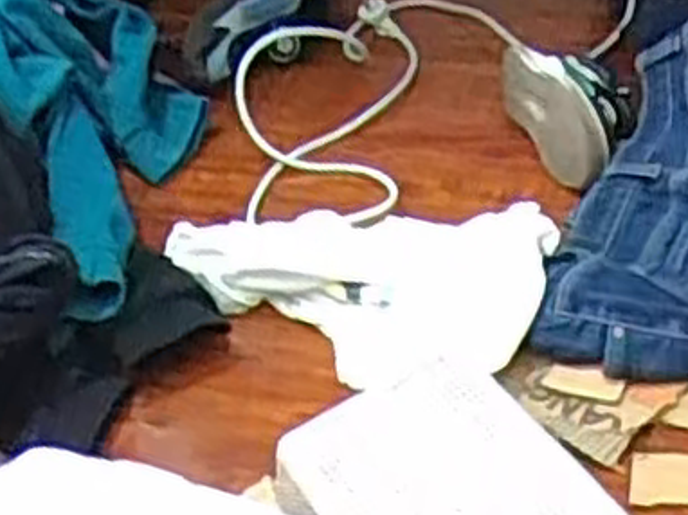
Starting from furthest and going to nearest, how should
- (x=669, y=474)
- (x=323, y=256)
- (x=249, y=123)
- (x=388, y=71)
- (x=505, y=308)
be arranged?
(x=388, y=71) → (x=249, y=123) → (x=323, y=256) → (x=505, y=308) → (x=669, y=474)

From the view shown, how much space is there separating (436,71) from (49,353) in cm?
57.3

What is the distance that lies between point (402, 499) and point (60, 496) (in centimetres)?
24.1

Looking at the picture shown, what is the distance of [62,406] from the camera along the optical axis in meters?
1.058

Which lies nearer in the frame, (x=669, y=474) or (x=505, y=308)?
(x=669, y=474)

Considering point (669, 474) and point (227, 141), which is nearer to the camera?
point (669, 474)

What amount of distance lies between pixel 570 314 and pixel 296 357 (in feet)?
0.780

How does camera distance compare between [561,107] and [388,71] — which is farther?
[388,71]

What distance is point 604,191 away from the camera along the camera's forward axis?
106.4cm

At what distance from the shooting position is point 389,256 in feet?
3.496

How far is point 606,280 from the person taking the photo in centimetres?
95.5

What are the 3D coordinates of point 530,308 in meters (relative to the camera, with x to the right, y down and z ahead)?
(0.145, 0.040, 0.961)

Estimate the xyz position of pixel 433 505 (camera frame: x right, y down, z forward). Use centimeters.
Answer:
(5.7, 15.7, 79.8)

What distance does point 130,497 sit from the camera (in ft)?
2.860

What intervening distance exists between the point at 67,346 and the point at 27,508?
178 mm

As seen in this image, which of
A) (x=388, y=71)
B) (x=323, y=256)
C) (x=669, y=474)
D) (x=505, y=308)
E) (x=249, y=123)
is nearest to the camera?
(x=669, y=474)

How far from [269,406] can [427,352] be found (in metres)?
0.155

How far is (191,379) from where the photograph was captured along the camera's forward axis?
1054 mm

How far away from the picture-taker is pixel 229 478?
97.4 cm

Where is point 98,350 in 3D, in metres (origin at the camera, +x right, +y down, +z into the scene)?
(-0.195, 0.074, 1.037)

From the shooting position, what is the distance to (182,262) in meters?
1.103

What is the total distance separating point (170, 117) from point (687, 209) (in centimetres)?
57.2

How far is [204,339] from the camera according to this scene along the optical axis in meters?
1.067
